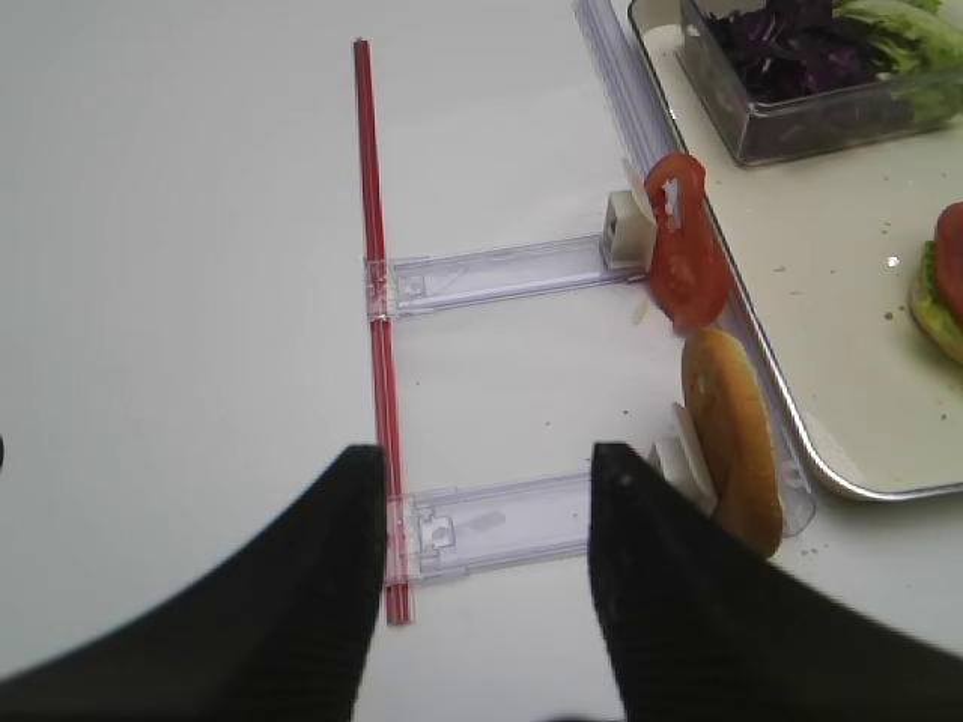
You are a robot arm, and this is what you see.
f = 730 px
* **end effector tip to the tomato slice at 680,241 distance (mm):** 286
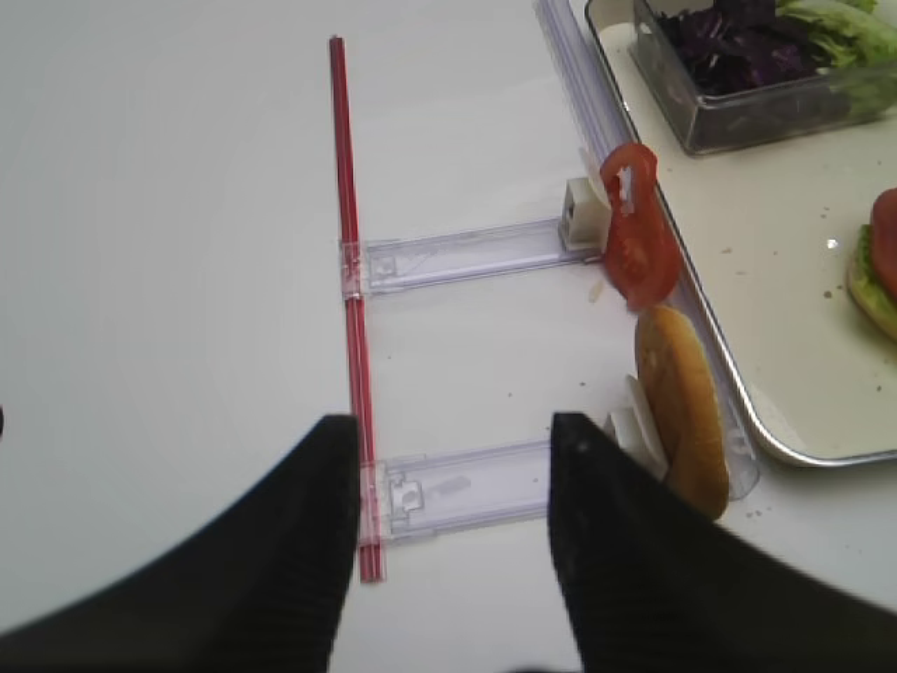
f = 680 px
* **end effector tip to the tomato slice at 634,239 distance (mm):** 282
